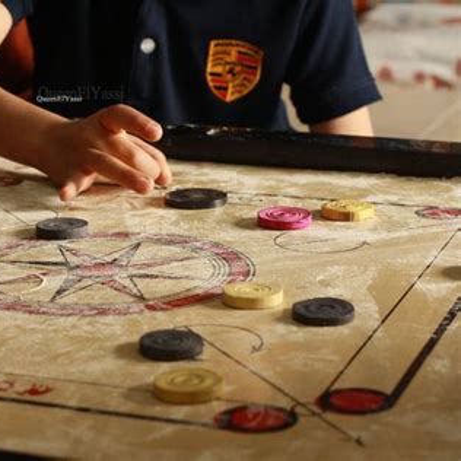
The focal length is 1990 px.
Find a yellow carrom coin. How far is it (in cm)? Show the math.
Position in the image: (187, 385)
Opposite edges: (153, 387), (222, 384)
Apparent span = √((222 − 153)² + (387 − 384)²) = 69 px
Actual span ≈ 3.1 cm
Distance = focal length × actual span ÷ apparent span = 1990 × 3.1 ÷ 69 = 89.4 cm
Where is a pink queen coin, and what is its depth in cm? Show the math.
Position in the image: (285, 218)
Opposite edges: (258, 218), (311, 218)
Apparent span = 311 − 258 = 53 px
Actual span ≈ 3.0 cm
Distance = focal length × actual span ÷ apparent span = 1990 × 3.0 ÷ 53 = 112.6 cm
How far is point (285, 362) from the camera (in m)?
0.922
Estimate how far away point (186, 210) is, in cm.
118.0
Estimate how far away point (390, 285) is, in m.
1.023
